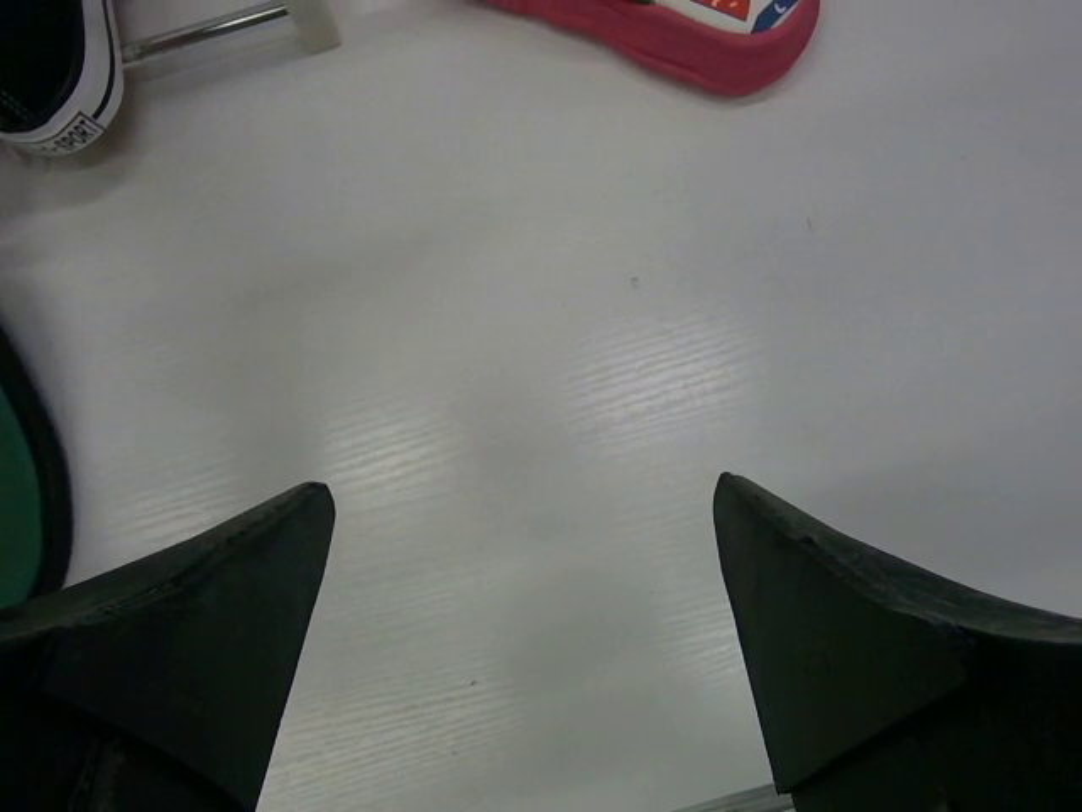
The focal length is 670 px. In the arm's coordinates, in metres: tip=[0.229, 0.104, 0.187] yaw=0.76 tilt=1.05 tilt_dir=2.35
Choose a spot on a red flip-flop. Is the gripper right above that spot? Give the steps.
Red flip-flop: at (727, 46)
Spot straight below the gripper: (550, 515)
Offset right in the picture ≈ 0.087 m
Offset up in the picture ≈ 0.211 m
Picture right, in the arm's axes = (cos(yaw), sin(yaw)) = (cos(0.76), sin(0.76)) = (0.725, 0.689)
Picture up, in the arm's axes = (-sin(yaw), cos(yaw)) = (-0.689, 0.725)
Move = offset right × picture right + offset up × picture up = 0.087 × (0.725, 0.689) + 0.211 × (-0.689, 0.725) = (-0.082, 0.213) m
Target = tip + move = (0.229, 0.104) + (-0.082, 0.213) = (0.147, 0.317) m
Distance to move = √((-0.082)² + 0.213²) = 0.228 m
Lined up (within 0.02 m)? 0.228 ≥ 0.02, so no
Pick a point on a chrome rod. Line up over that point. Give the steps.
Chrome rod: at (156, 46)
Spot straight below the gripper: (550, 515)
Offset right in the picture ≈ -0.200 m
Offset up in the picture ≈ 0.244 m
Picture right, in the arm's axes = (cos(yaw), sin(yaw)) = (cos(0.76), sin(0.76)) = (0.725, 0.689)
Picture up, in the arm's axes = (-sin(yaw), cos(yaw)) = (-0.689, 0.725)
Move = offset right × picture right + offset up × picture up = -0.200 × (0.725, 0.689) + 0.244 × (-0.689, 0.725) = (-0.313, 0.039) m
Target = tip + move = (0.229, 0.104) + (-0.313, 0.039) = (-0.084, 0.143) m
Distance to move = √((-0.313)² + 0.039²) = 0.315 m
Lined up before moving (within 0.02 m)? 0.315 ≥ 0.02, so no
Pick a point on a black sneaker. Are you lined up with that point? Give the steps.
Black sneaker: at (61, 71)
Spot straight below the gripper: (550, 515)
Offset right in the picture ≈ -0.201 m
Offset up in the picture ≈ 0.187 m
Picture right, in the arm's axes = (cos(yaw), sin(yaw)) = (cos(0.76), sin(0.76)) = (0.725, 0.689)
Picture up, in the arm's axes = (-sin(yaw), cos(yaw)) = (-0.689, 0.725)
Move = offset right × picture right + offset up × picture up = -0.201 × (0.725, 0.689) + 0.187 × (-0.689, 0.725) = (-0.275, -0.003) m
Target = tip + move = (0.229, 0.104) + (-0.275, -0.003) = (-0.046, 0.101) m
Distance to move = √((-0.275)² + (-0.003)²) = 0.275 m
Lined up (within 0.02 m)? 0.275 ≥ 0.02, so no
